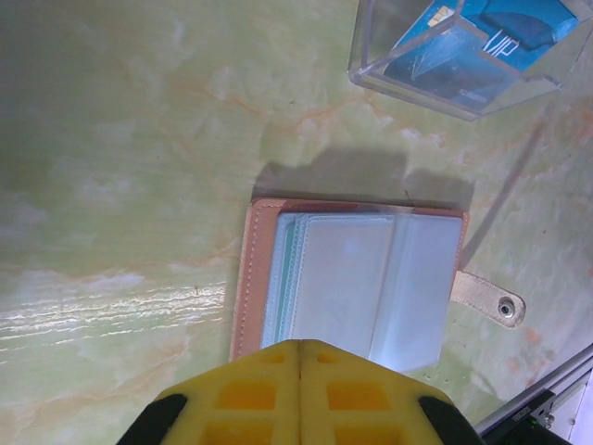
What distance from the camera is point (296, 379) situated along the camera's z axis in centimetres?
7.0

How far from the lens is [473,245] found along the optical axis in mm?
260

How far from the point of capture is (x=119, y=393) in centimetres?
13.1

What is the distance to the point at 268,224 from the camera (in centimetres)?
14.4

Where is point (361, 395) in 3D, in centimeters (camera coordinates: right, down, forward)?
(1.3, 3.4, 7.1)

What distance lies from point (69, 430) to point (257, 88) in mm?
136

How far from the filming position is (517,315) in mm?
213

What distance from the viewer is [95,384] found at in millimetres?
125

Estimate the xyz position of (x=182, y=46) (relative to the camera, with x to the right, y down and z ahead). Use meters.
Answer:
(-0.036, -0.056, 0.115)

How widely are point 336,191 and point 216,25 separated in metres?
0.08

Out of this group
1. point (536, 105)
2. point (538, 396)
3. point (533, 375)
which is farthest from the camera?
point (538, 396)

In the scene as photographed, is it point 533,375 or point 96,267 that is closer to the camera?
point 96,267

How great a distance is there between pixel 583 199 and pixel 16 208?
1.553 feet

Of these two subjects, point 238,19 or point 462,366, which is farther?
point 462,366

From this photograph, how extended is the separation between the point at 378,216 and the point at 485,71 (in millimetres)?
81

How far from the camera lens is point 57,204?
0.10 meters

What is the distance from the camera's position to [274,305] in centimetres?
15.1

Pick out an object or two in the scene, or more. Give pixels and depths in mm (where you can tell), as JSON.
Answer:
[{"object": "card holder", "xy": [352, 279], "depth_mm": 171}, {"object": "clear tray", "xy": [371, 57]}]
